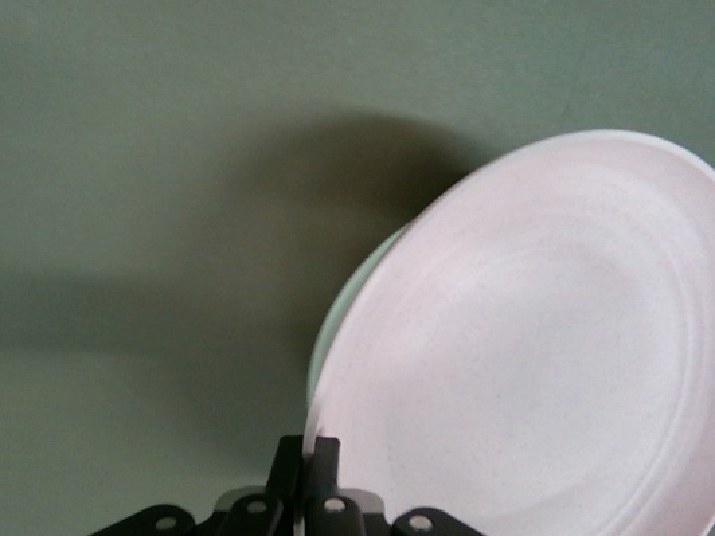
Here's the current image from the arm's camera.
Is the point at 664,452 further away from the camera than the point at 217,358? Yes or no?
Answer: no
Which sits closer to the camera, the point at 319,422 or the beige plate near 524,353, in this frame?
Answer: point at 319,422
Looking at this photo, what's the depth of the point at 628,35 (centimetres)? Just the number.
Answer: 25.4
Would you say the point at 620,203 or the point at 133,121 is farther from the camera?
Answer: point at 133,121
dist the beige plate near 524,353 to the point at 319,422 (centimetres)? Just the number.
Answer: 8.8
What's the z-distance of the point at 174,120 from the camera (centimetres)? Just the number.
Answer: 21.7
What is the true 3D distance from the point at 628,35 to the point at 133,121 (centimetres)? Just the number.
Answer: 23.0
